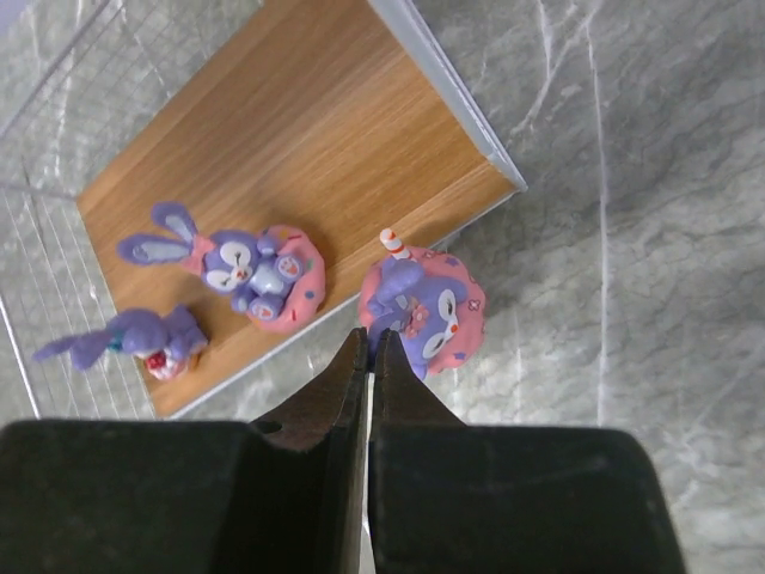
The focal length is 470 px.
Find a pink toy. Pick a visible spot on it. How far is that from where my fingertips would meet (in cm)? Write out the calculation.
Where the fingertips would meet: at (375, 343), depth: about 14.9 cm
Pink toy: at (421, 293), depth: about 17.9 cm
Forward = object depth - fingertip depth = 17.9 - 14.9 = 3.0 cm
Right of the fingertips: about 1.6 cm
Down from the fingertips: about -1.5 cm
Total distance = sqrt(forward^2 + right^2 + down^2) = sqrt(3.0^2 + 1.6^2 + (-1.5)^2) = 3.7 cm
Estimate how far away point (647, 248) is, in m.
0.219
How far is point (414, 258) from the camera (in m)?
0.192
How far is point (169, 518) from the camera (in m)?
0.030
